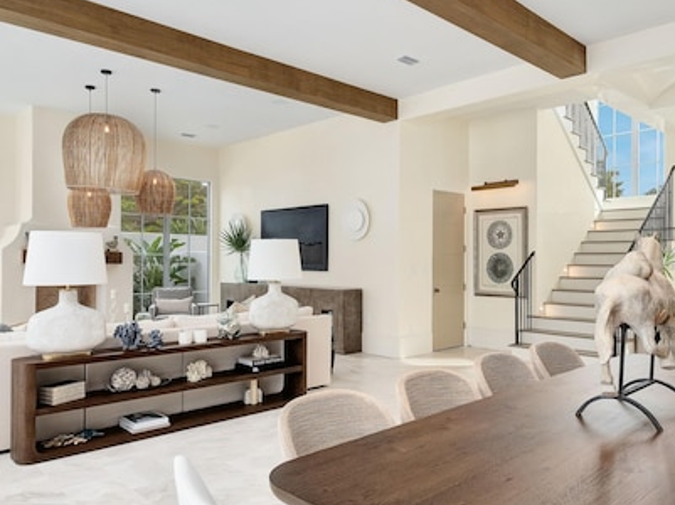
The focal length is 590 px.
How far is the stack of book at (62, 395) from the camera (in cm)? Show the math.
Edges: (38, 399), (86, 389)
Real size ≈ 30.1 cm
Apparent size = sqrt((86 - 38)^2 + (399 - 389)^2) = 49 px
Distance from the camera = focal length * real size / apparent size = 590 * 30.1 / 49 = 362.4 cm
